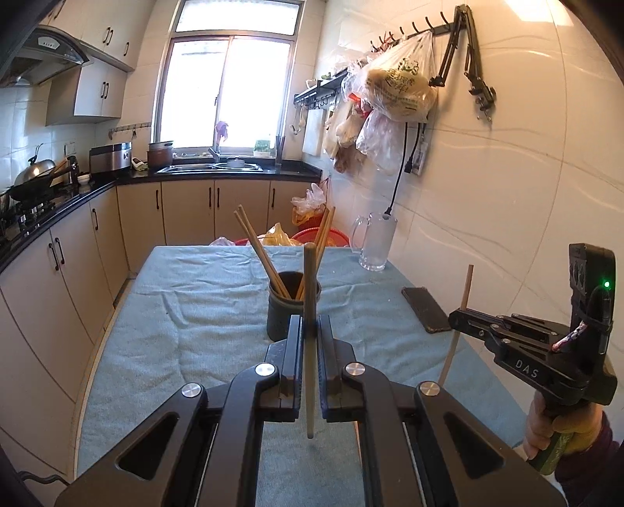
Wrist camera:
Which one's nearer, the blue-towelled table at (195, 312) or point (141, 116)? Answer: blue-towelled table at (195, 312)
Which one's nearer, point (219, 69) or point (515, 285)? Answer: point (515, 285)
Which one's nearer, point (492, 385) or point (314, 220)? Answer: point (492, 385)
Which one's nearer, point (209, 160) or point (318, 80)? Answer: point (318, 80)
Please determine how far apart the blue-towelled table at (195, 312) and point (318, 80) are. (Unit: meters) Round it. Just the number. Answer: 1.5
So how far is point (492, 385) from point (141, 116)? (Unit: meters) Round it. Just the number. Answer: 2.5
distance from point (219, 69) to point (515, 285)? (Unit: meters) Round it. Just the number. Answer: 2.4
